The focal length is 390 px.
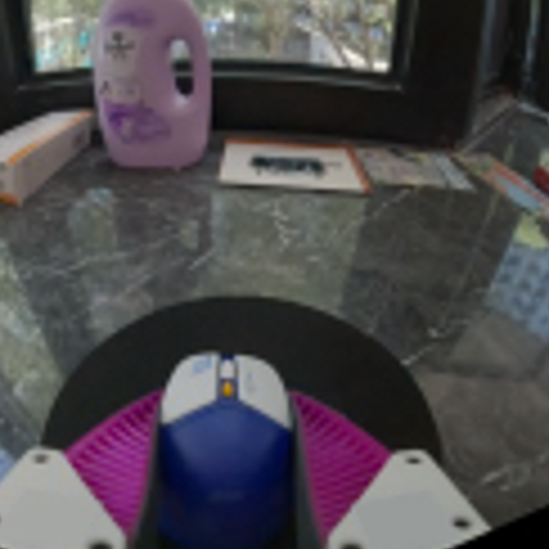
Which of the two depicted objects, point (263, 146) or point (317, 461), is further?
point (263, 146)

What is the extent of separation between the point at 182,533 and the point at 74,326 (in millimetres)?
165

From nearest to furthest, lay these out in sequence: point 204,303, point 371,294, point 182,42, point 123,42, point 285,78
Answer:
point 204,303, point 371,294, point 123,42, point 182,42, point 285,78

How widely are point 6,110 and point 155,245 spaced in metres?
0.38

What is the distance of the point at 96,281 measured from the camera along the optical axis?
27.2 centimetres

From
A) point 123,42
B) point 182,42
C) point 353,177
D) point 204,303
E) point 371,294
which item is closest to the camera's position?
point 204,303

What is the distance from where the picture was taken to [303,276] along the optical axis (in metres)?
0.29

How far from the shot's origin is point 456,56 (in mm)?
431

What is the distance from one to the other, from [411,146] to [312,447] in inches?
19.90

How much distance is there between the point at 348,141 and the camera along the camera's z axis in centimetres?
50.9

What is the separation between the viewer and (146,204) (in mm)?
354

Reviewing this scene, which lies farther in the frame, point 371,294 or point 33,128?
point 33,128

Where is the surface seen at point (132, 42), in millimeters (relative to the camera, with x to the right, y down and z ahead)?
(-131, -223, 313)

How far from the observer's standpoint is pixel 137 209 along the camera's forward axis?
34.8 cm

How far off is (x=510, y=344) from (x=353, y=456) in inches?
8.27

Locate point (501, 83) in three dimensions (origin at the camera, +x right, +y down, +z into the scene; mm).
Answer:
(692, -538, 910)

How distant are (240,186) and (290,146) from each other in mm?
123

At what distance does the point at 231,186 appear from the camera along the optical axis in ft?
1.28

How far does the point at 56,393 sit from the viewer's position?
0.643 feet

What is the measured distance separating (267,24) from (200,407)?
50.2 centimetres

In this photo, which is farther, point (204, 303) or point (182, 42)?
point (182, 42)

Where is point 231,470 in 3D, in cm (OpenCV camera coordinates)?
(-1.2, 6.3, 11.4)

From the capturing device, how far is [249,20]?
44.9 cm
